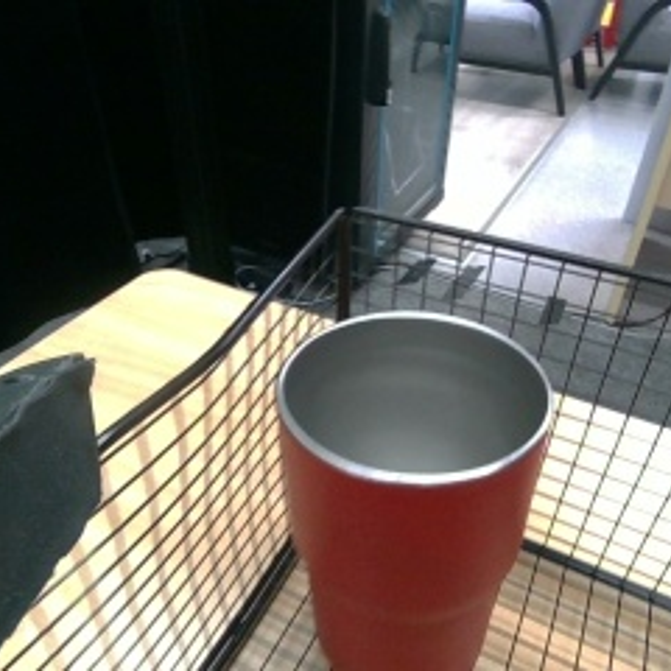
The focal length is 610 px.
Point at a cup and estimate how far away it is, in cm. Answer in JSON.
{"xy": [415, 398], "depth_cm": 22.7}
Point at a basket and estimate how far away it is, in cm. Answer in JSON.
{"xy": [633, 594], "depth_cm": 27.9}
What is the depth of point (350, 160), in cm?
132.4
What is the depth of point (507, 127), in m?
2.693
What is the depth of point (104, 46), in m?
1.160
